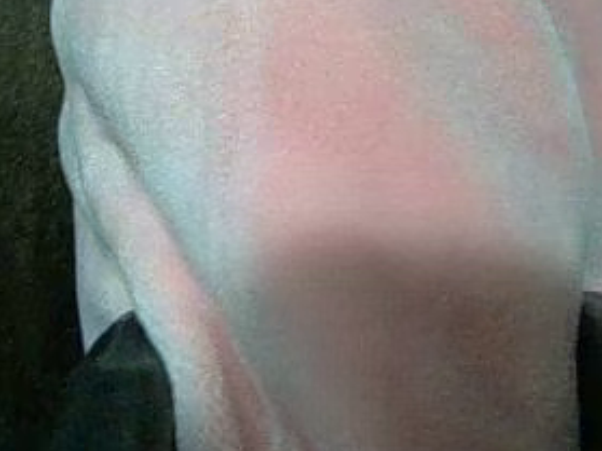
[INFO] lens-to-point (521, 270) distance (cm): 7
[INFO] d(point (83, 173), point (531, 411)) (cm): 5
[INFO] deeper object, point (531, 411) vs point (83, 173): point (83, 173)
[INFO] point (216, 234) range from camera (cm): 7
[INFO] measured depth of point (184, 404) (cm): 7
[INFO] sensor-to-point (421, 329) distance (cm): 7
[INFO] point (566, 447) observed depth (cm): 7
